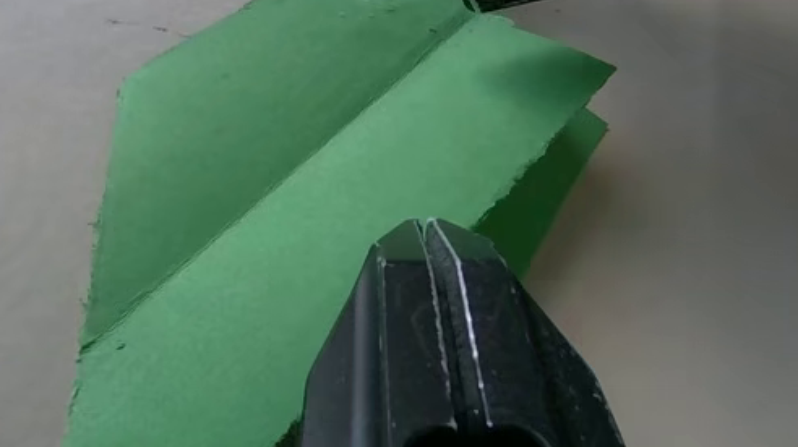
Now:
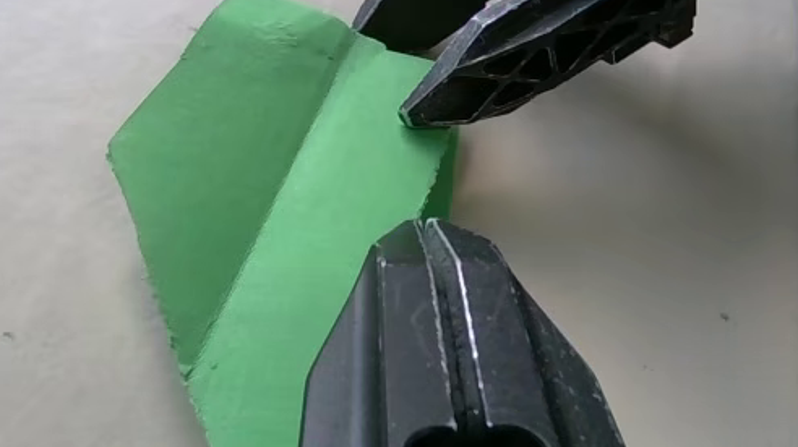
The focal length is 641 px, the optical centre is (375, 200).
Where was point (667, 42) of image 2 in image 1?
moved
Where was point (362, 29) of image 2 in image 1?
moved
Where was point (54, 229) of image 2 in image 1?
out of view
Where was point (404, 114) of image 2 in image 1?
moved
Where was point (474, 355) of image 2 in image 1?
on the gripper
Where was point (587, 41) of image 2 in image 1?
moved
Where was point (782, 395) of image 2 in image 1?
out of view
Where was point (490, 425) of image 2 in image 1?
on the gripper
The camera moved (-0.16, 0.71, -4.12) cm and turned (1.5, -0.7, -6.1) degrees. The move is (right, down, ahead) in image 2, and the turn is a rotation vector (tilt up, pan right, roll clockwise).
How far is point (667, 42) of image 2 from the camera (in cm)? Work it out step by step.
In image 1: it moved, so can't triangulate
Depth: about 17.7 cm
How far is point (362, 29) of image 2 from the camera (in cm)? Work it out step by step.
In image 1: it moved, so can't triangulate
Depth: about 18.7 cm
